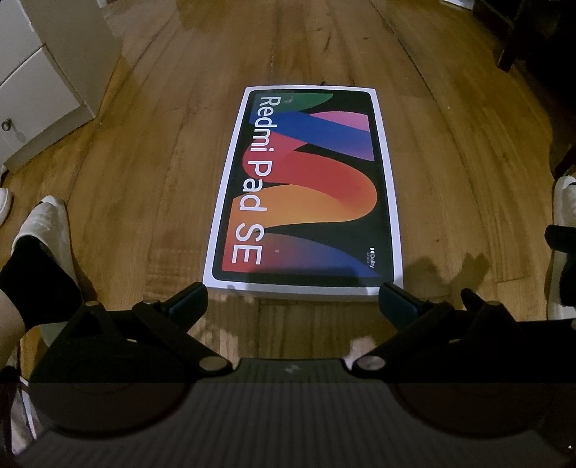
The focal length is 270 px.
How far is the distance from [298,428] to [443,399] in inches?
1.36

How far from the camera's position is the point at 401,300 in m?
0.098

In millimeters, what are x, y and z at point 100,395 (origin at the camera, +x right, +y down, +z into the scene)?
(-48, 41, 43)

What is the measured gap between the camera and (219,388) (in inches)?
2.14

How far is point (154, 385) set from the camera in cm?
5.2

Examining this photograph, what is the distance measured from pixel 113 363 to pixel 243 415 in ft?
0.129

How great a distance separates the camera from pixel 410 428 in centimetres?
4.1

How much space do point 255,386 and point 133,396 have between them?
0.031 meters

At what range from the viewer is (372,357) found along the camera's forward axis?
6.5 cm

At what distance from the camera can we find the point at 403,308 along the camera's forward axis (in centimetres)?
9.6

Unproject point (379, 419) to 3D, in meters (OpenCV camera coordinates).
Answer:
(0.019, 0.041, 0.045)

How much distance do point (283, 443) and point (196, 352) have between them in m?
0.037

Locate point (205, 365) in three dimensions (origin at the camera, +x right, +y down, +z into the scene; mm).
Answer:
(-24, 36, 62)

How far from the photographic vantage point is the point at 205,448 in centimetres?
3.7

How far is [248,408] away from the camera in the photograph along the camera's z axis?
4.9cm

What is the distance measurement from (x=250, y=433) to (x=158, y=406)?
23mm

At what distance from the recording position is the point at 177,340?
0.228 ft
